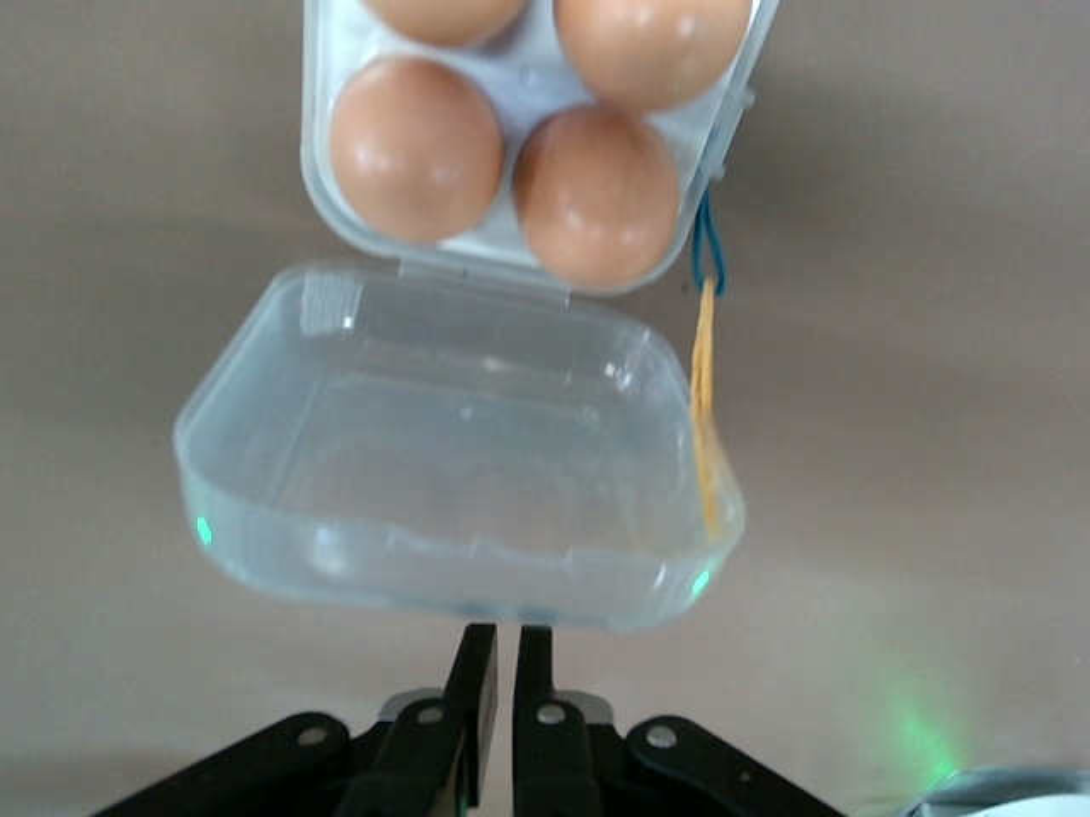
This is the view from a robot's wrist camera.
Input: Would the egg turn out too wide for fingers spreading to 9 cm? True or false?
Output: false
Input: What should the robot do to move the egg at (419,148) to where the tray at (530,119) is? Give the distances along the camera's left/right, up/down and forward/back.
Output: right 2.5 cm, up 1.2 cm and forward 1.2 cm
